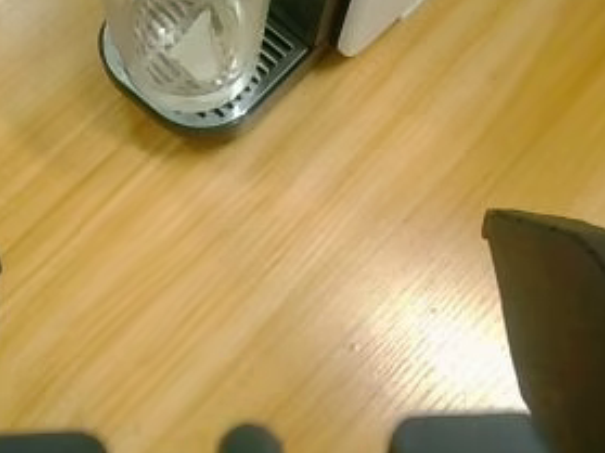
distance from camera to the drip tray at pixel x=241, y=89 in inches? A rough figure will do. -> 12 in
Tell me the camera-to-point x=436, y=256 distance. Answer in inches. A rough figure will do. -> 12 in
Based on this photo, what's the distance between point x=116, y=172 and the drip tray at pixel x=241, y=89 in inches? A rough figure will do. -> 3 in
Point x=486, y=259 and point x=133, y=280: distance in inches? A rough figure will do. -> 7 in
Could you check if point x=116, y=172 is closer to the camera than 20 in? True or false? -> True
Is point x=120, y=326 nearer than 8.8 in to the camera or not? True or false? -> False
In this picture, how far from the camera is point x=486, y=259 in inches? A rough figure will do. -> 13 in
